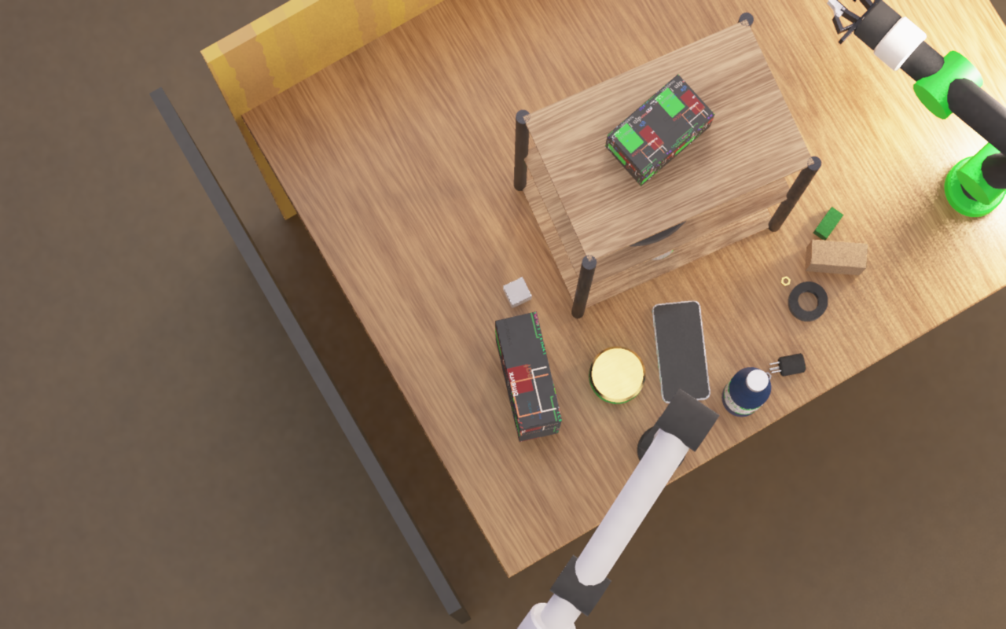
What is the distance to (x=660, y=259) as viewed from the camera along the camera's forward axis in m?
3.610

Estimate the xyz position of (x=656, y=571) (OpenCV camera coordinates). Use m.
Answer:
(0.287, 0.480, 4.425)

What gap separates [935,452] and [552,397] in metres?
1.313

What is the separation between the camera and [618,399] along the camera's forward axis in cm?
356.1

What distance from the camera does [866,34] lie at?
11.319ft

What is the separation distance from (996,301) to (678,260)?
1.108 m

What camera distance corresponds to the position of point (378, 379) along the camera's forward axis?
4.475 meters

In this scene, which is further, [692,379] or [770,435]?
[770,435]

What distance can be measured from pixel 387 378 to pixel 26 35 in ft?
3.177

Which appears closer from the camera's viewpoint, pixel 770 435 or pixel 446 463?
pixel 446 463

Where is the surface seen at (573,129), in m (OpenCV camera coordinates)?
(0.094, -0.248, 3.175)

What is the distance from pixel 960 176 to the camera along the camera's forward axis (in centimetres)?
351.8

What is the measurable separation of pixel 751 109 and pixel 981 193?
49.6 centimetres

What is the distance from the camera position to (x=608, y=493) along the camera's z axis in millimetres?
3576

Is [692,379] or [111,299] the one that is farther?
[111,299]

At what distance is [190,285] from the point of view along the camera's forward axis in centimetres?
450.0

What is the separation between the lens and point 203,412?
4466 millimetres

